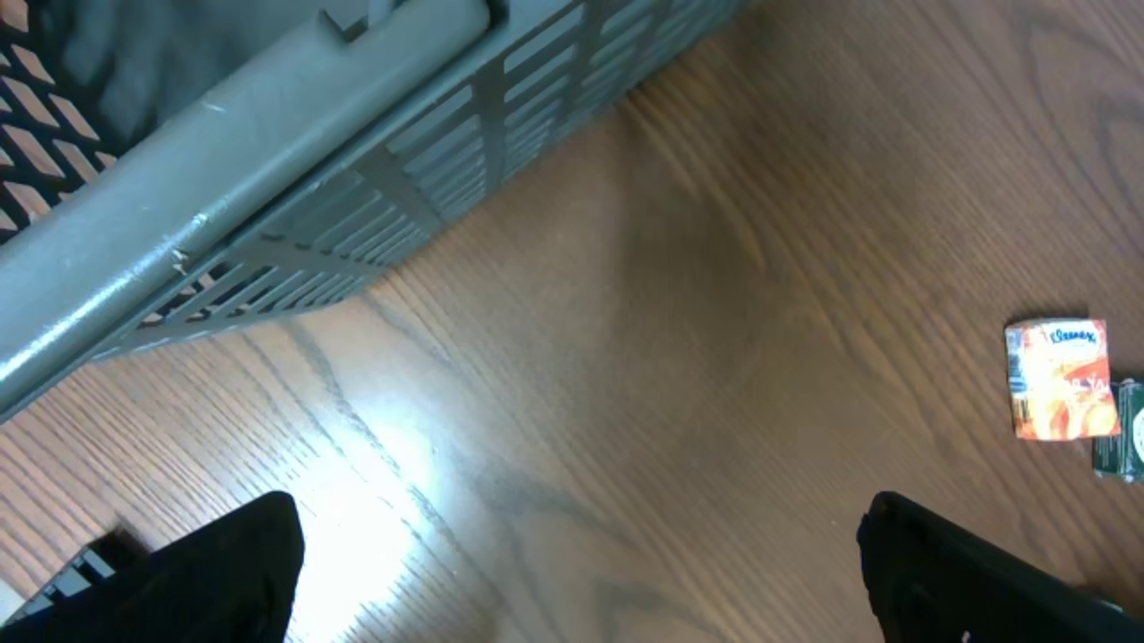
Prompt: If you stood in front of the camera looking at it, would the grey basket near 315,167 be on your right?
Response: Yes

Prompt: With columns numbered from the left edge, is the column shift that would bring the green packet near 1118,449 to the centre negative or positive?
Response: Negative

